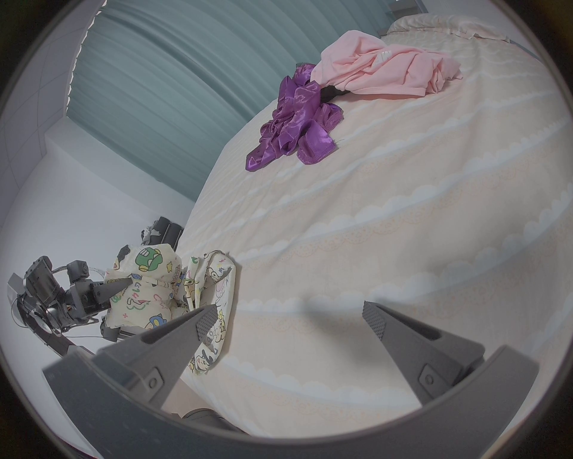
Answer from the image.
nearer to lens (the point at [157, 165] / the point at [270, 229]) - the point at [270, 229]
nearer item, the point at [269, 128] vs the point at [397, 302] - the point at [397, 302]
the point at [266, 150] depth estimate - 0.33 m
the point at [180, 146] depth estimate - 1.42 m
est. distance the point at [269, 128] to the point at [270, 229] - 0.38 m
distance between the point at [419, 194] and the point at [180, 146] - 2.09 m
sensor-to-point at [419, 194] distance - 0.11 m
true distance the point at [266, 150] to the point at [397, 302] - 0.36 m
